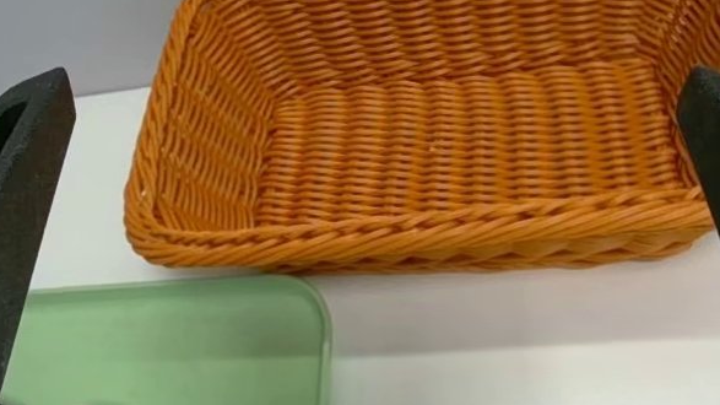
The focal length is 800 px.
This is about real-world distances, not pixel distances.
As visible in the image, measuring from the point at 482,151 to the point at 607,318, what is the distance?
0.112m

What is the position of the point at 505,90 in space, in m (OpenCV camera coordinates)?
(0.085, -0.066, 0.469)

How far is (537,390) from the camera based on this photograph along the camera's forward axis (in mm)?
377

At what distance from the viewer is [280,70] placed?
49.3 cm

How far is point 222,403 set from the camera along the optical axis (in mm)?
400

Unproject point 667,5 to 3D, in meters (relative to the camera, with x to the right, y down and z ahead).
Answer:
(0.164, -0.106, 0.428)

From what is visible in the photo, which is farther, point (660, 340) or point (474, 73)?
point (474, 73)

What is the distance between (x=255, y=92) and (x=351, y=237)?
177 millimetres

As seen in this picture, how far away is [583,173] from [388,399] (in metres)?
0.154

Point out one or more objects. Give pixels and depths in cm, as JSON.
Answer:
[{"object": "orange-tan basket", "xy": [471, 85], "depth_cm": 47.6}]

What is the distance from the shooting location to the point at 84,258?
1.563 ft

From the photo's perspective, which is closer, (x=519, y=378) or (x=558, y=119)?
(x=519, y=378)

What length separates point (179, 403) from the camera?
1.327ft

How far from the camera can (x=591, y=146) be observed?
43.3 cm

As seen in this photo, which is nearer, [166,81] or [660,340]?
[660,340]

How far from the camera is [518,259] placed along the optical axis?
40.5cm

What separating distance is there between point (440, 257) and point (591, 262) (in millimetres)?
74

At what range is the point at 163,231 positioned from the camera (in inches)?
14.15
